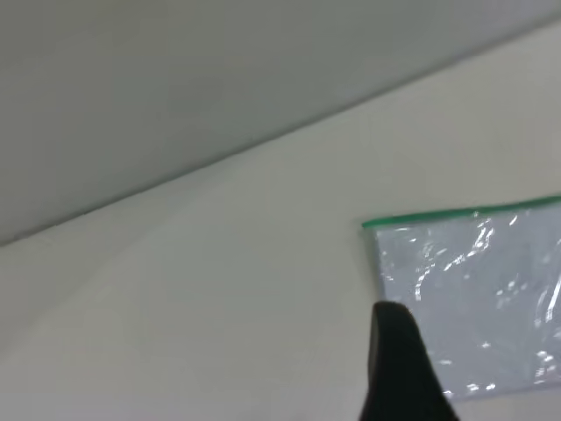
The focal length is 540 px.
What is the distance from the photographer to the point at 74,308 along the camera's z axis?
68.9cm

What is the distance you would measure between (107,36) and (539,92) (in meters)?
0.62

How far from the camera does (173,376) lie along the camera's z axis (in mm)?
654

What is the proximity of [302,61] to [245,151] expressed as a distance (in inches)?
7.74

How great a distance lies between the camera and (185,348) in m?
0.67

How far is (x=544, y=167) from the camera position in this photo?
0.75m

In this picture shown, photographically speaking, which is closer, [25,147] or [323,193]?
[25,147]

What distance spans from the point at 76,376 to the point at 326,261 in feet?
1.11

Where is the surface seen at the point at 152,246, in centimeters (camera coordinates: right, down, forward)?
(-17.8, 4.0, 71.8)

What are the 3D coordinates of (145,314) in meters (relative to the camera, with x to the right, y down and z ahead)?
(-0.179, 0.124, 0.684)

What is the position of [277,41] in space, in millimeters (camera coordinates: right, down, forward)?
(-9, -180, 553)

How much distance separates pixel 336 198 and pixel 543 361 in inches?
12.79

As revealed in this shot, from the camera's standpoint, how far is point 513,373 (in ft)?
2.13

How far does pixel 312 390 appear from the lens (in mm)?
646

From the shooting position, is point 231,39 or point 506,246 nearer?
point 231,39

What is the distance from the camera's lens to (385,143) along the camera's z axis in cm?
77.1

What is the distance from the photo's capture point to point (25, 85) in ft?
1.51

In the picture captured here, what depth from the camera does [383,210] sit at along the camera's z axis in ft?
2.40

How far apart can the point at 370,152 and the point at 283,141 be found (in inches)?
4.93

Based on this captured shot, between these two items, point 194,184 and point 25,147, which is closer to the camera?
point 25,147

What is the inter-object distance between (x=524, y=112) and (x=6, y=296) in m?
0.75
